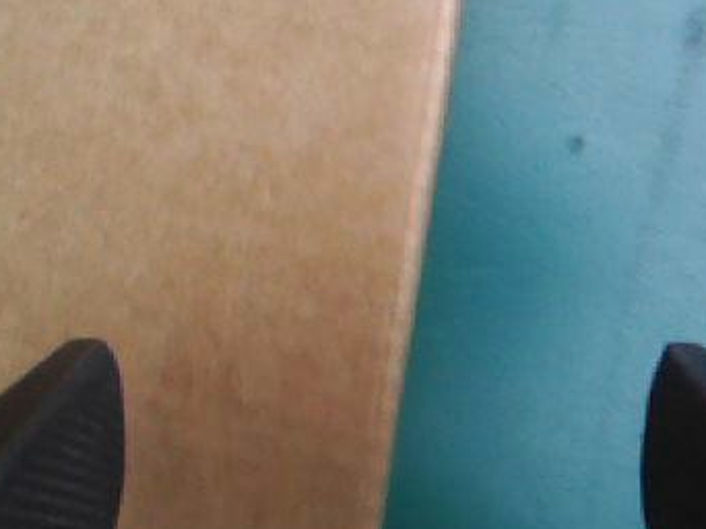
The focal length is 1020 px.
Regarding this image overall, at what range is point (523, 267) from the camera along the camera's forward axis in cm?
24.7

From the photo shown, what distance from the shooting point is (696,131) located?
0.787 feet

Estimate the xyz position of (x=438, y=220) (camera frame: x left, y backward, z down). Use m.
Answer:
(-0.021, -0.248, -0.011)

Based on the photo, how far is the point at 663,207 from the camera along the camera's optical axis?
0.796 feet

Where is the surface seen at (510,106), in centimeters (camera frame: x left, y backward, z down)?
(-3.8, -24.3, -3.8)

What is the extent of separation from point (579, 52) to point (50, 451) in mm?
176

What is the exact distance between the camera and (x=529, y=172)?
244 mm

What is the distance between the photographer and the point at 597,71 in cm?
24.0

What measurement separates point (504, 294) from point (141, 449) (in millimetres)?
114

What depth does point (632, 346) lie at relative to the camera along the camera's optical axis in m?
0.247

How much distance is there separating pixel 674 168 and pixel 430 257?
62 mm

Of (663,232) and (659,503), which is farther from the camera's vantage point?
(663,232)

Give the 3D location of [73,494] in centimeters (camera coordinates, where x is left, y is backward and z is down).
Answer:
(2.8, -10.8, 2.3)

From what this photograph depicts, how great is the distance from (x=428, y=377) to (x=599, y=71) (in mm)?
85

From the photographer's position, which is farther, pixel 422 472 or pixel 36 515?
pixel 422 472

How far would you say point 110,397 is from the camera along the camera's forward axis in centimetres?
11.9

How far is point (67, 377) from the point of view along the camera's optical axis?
0.108 meters

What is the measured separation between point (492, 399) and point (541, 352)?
0.055ft

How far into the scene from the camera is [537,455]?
0.828 ft

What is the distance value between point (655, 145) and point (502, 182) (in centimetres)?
3.7
